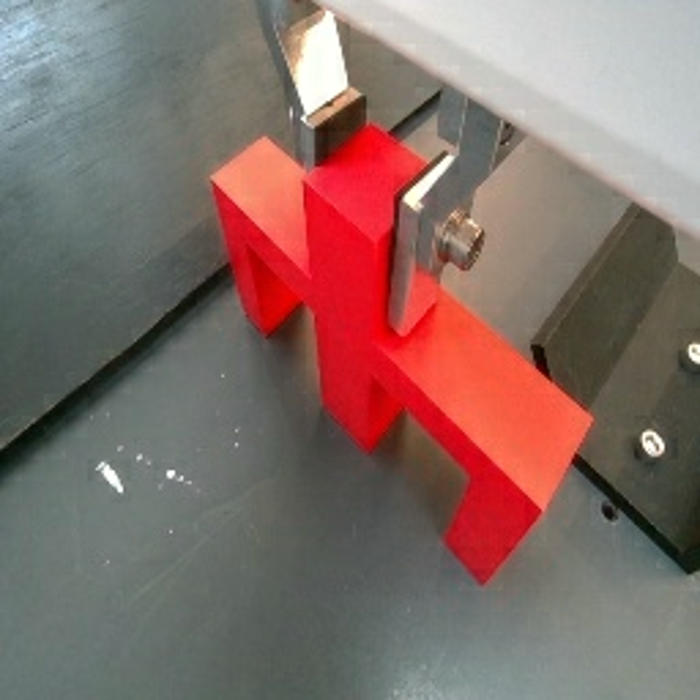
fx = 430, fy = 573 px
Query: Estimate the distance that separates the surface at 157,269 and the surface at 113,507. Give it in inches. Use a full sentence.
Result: The direct distance between the surface at 157,269 and the surface at 113,507 works out to 3.6 inches.
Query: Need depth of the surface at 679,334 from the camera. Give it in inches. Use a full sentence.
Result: In camera coordinates, the surface at 679,334 has a depth of 8.4 inches.
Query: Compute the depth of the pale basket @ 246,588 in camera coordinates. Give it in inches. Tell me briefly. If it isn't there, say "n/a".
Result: n/a
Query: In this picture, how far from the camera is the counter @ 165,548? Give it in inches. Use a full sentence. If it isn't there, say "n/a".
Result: In this image, the depth of the counter @ 165,548 is roughly 7.1 inches.
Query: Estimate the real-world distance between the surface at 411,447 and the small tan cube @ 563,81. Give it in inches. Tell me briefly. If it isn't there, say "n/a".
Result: n/a
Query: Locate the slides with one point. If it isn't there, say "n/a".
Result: n/a
